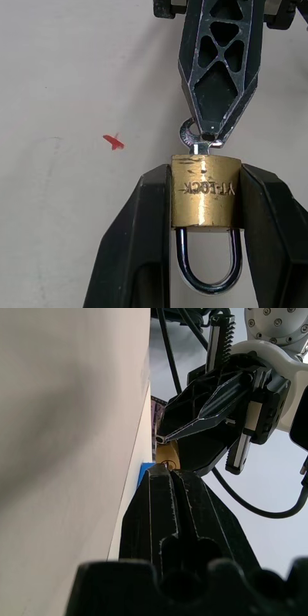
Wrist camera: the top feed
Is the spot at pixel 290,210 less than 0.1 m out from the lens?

Yes

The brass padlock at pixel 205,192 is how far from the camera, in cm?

8.9 cm

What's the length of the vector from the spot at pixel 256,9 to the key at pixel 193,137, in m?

0.048 m

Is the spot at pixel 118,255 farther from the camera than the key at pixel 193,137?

No

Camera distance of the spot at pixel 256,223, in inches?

3.0 in

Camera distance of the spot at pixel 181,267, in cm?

9.0 cm

